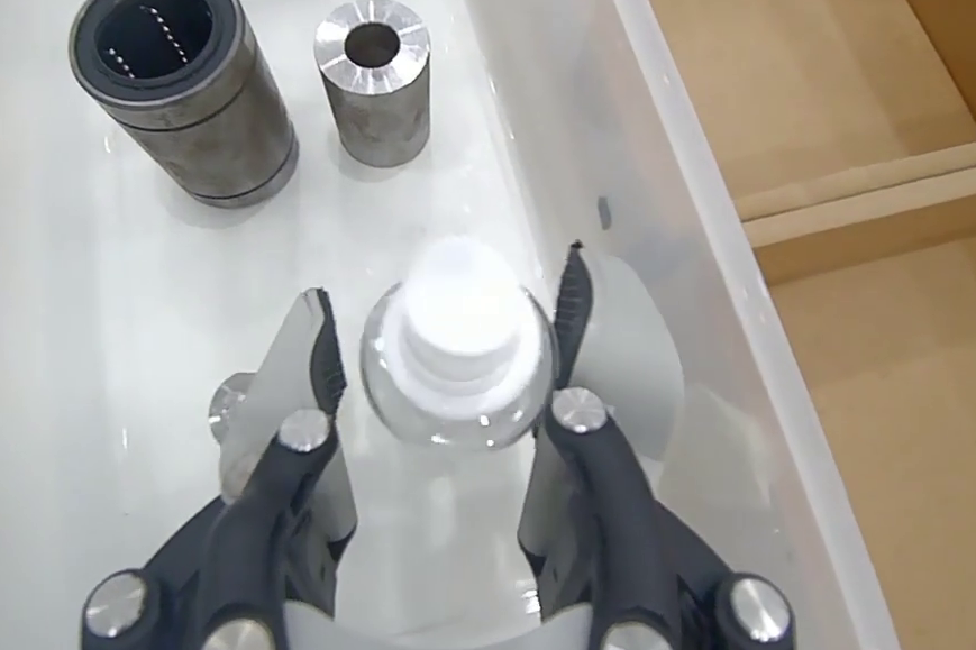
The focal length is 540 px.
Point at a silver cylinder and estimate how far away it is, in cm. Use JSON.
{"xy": [163, 44], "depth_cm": 17.7}
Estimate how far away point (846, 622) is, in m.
0.097
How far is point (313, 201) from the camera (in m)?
0.216
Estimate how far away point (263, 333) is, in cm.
20.2
